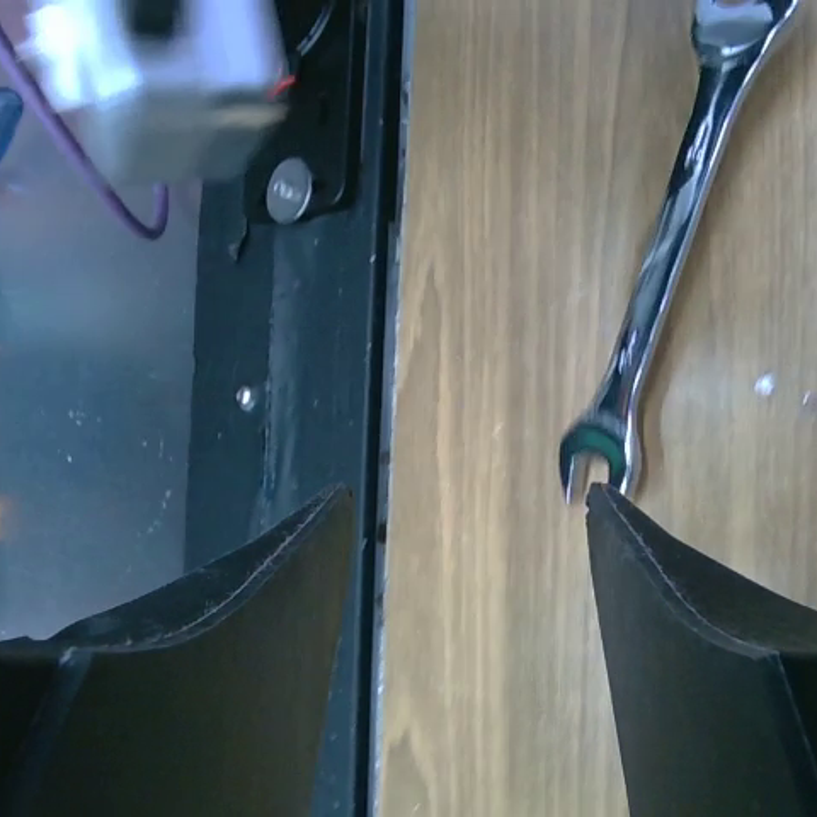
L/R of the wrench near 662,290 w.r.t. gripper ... right
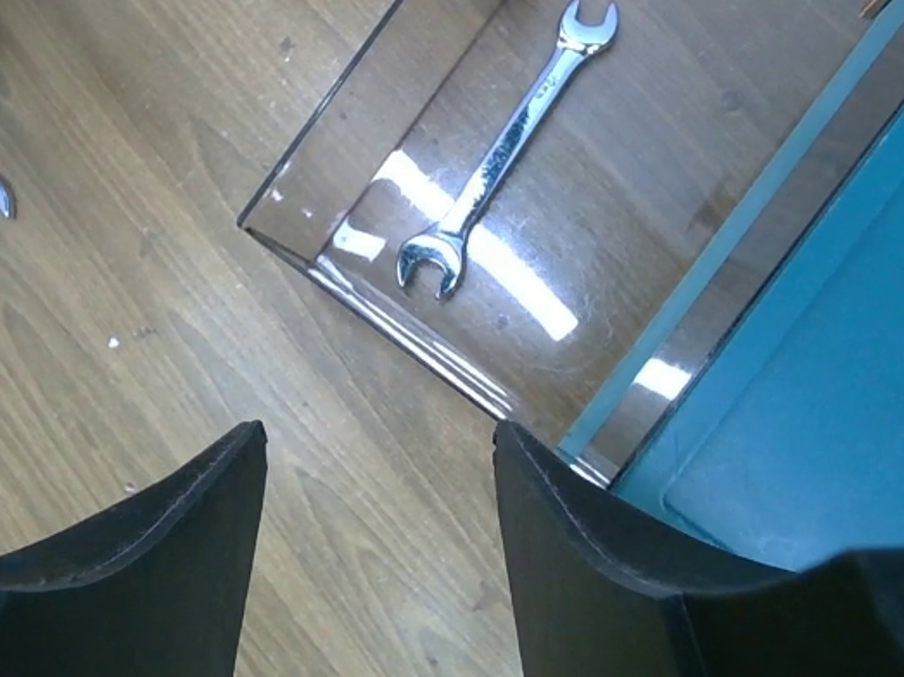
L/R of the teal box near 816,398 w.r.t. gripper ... right
